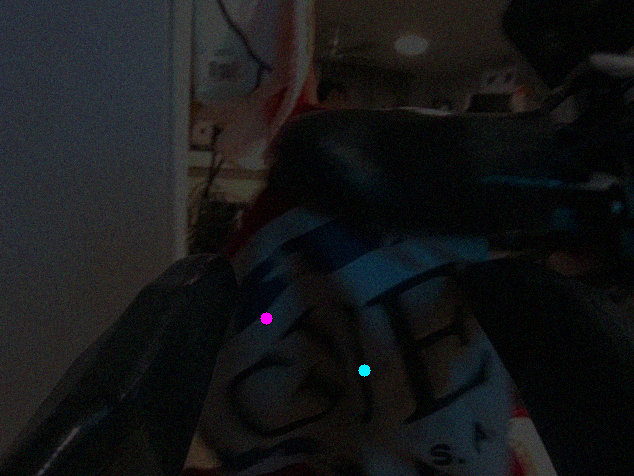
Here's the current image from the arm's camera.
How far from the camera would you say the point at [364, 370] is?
4.1 inches
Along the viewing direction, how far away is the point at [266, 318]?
4.3 inches
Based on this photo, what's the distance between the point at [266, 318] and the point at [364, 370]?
1.1 inches
